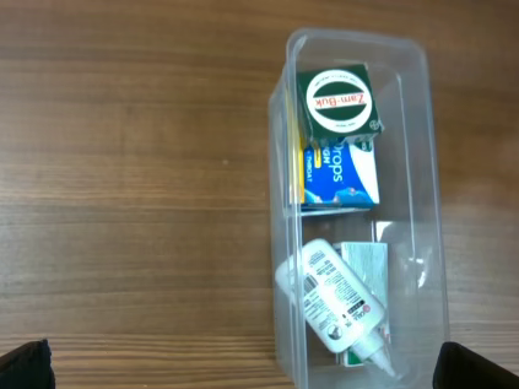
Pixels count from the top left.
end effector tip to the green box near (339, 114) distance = 27.2 cm
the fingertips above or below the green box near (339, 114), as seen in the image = below
